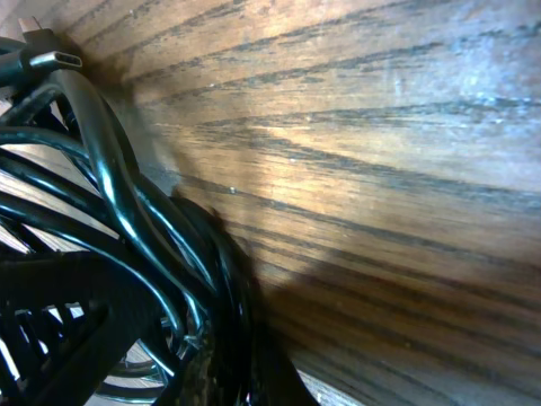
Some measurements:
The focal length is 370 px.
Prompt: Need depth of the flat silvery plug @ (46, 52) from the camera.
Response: 9.3 centimetres

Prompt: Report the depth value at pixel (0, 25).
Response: 13.2 centimetres

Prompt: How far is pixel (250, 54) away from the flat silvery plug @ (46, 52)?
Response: 6.3 centimetres

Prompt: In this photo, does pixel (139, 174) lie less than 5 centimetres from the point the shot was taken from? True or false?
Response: false

